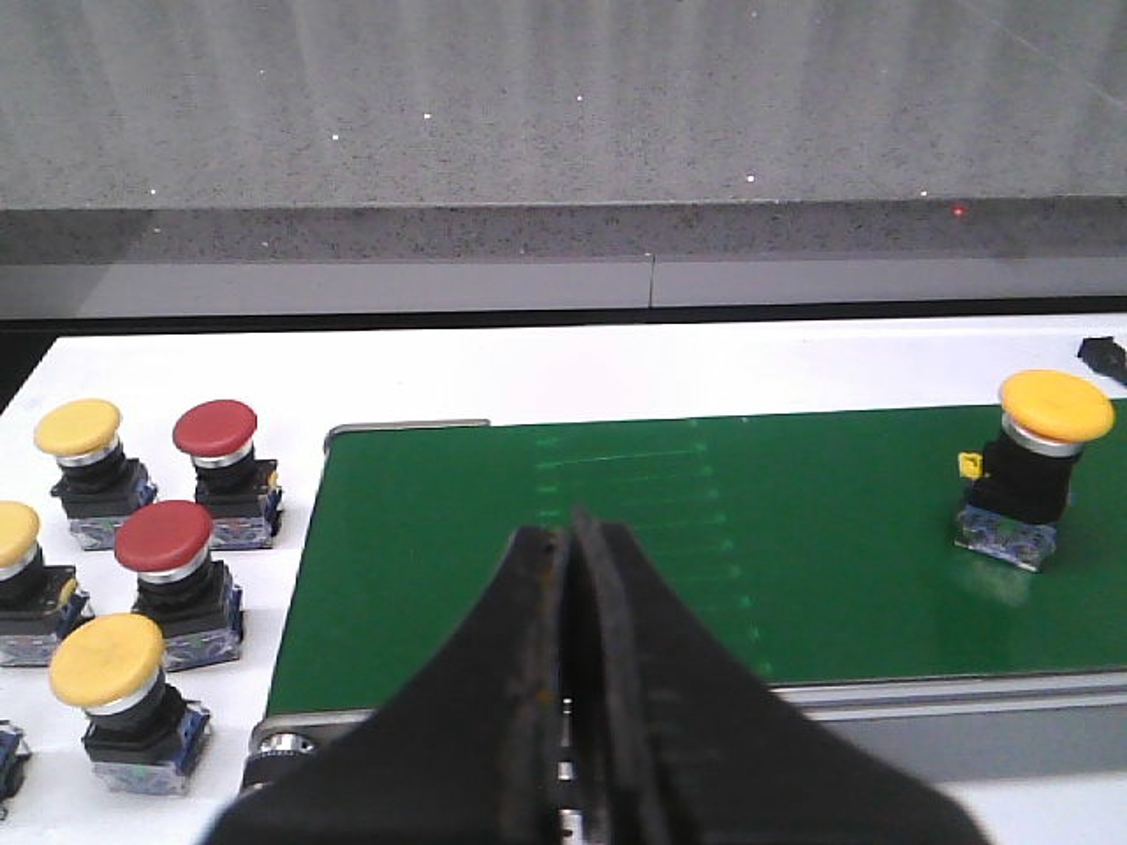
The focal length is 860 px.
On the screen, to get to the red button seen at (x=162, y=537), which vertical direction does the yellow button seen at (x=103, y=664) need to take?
up

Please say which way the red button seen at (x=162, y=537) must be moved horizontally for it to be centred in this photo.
right

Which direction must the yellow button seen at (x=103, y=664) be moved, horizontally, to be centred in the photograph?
right

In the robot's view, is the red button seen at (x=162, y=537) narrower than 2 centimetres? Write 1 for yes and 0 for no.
0

